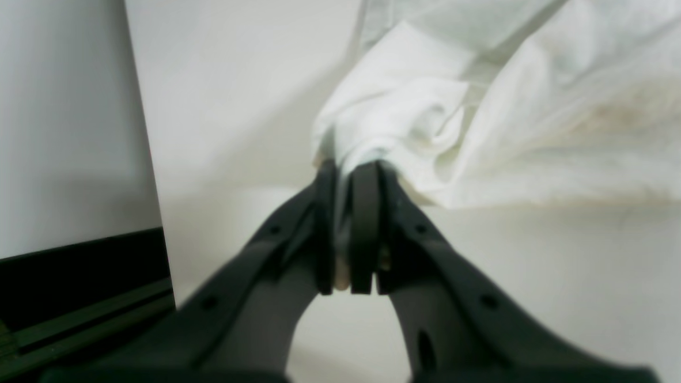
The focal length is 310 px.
the point at (667, 131) observed depth: 131 millimetres
the point at (91, 160) camera depth: 437 millimetres
front-most of the point at (62, 81), the point at (442, 338): the point at (442, 338)
the point at (16, 217) behind the point at (358, 288) (depth): 284 millimetres
the point at (203, 185) depth value: 296 millimetres
